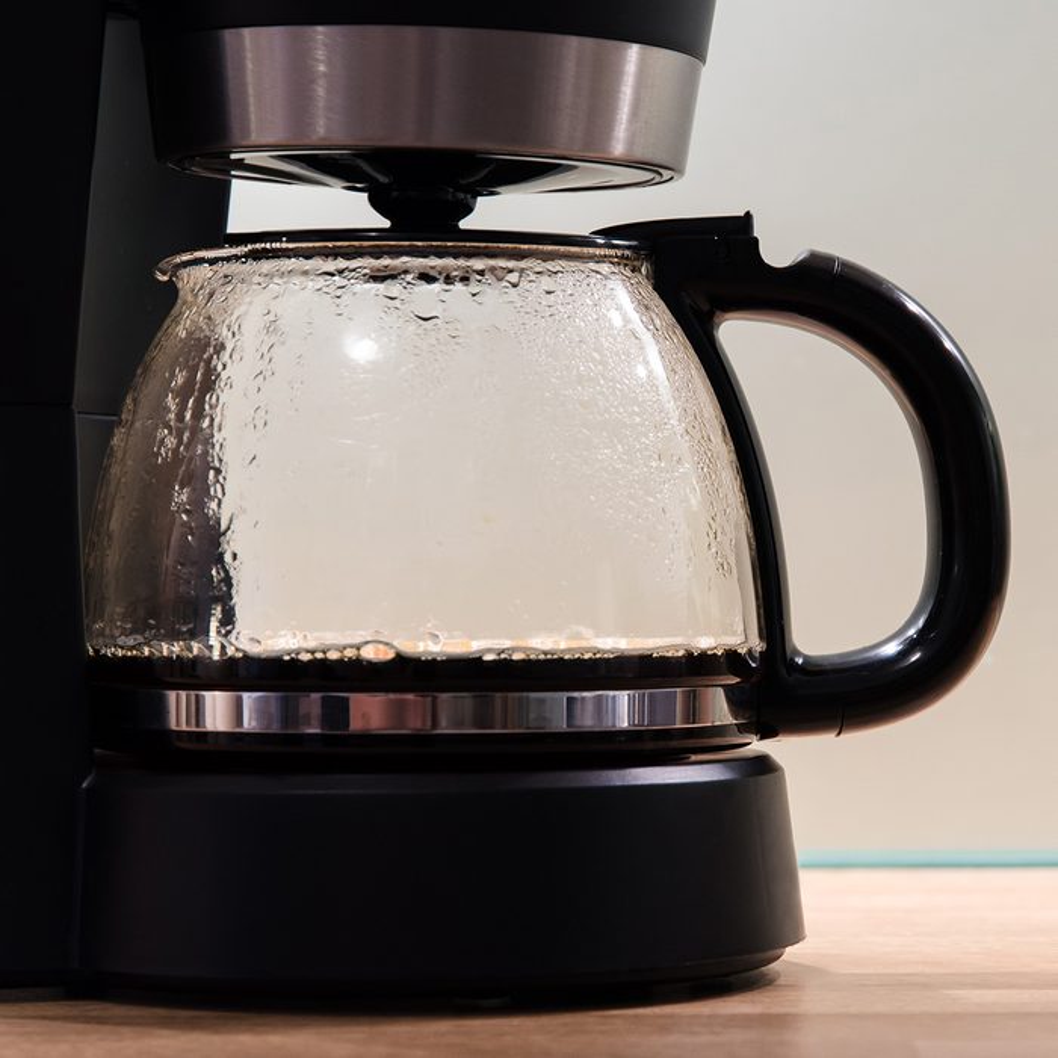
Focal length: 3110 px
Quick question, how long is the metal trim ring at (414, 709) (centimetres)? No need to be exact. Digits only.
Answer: 13
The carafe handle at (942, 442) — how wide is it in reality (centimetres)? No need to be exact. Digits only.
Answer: 6
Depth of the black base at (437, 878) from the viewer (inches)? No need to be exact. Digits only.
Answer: 26
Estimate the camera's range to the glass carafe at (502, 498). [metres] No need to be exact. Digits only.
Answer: 0.67
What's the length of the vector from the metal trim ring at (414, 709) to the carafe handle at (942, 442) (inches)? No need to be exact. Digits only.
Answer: 5
